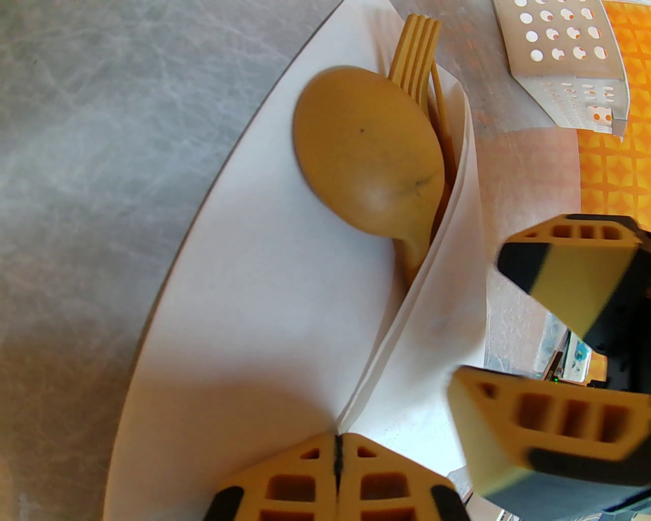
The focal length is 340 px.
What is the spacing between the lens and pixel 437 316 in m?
0.10

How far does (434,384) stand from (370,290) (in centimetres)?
4.9

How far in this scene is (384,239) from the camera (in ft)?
0.32

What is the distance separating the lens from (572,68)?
0.425 ft

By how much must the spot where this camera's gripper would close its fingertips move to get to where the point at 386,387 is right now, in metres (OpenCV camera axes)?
(0.023, -0.010, 0.008)

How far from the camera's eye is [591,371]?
0.56 metres

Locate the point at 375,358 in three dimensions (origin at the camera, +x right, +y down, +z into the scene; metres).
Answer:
(0.014, 0.026, 0.098)

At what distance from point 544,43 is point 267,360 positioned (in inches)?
8.94

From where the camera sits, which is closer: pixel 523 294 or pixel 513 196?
pixel 513 196

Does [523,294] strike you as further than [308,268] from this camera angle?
Yes

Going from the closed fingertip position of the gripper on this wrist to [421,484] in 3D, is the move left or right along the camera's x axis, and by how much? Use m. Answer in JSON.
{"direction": "right", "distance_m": 0.026}

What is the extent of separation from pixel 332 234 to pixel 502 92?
0.518 feet

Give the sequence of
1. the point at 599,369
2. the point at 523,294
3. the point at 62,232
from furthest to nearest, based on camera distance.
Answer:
the point at 599,369 → the point at 523,294 → the point at 62,232

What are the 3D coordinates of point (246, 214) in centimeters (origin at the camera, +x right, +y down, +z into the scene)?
(-1.6, -1.1, 6.6)

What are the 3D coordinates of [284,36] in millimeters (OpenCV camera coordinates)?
(-10, -54, 64)

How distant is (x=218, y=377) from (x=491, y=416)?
2.53 inches

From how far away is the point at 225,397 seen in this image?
0.07 meters

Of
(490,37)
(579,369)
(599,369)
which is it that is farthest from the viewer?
(599,369)

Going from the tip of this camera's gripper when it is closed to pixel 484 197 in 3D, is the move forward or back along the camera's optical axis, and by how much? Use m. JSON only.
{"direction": "forward", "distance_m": 0.052}

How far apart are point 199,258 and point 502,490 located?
94 mm

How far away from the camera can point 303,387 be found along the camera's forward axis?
82mm

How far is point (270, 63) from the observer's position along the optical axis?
6.4cm

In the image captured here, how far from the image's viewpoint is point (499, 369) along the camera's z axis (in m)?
0.20

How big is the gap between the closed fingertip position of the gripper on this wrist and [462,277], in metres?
0.07

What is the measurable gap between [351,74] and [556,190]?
0.31 m

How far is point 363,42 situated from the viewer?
80 millimetres

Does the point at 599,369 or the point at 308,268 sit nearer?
the point at 308,268
